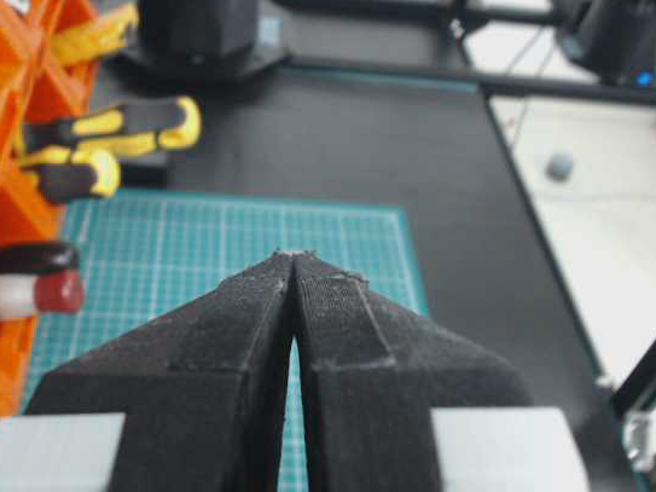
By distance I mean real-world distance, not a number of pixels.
Going straight from the point at (596, 180) to the point at (199, 56) covers 1.394 meters.
In camera coordinates, the point at (512, 194) has a depth of 0.716 meters.
In this image, the depth of the point at (545, 342) is roughly 0.583 meters.
The distance from the camera to the point at (627, 247) is 1.743 meters.
The range from the camera to the point at (193, 116) is 0.420 meters.
